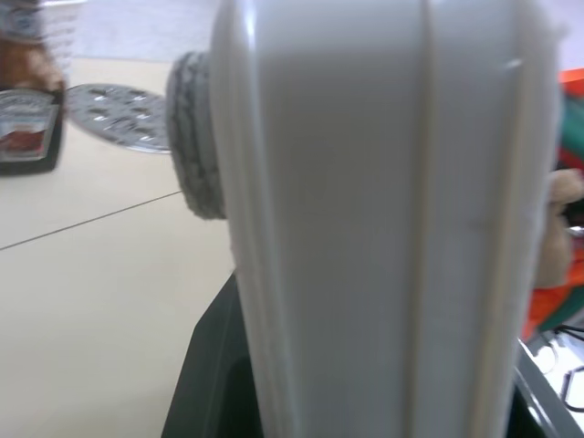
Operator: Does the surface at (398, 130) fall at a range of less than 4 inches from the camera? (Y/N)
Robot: Y
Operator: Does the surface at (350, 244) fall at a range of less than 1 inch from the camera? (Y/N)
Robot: N
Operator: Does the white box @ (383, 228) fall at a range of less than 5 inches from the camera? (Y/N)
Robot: Y
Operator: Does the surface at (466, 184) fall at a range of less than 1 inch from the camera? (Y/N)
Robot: N
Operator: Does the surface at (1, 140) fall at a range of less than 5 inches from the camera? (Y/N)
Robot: N
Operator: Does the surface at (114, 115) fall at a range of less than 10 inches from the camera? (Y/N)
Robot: N
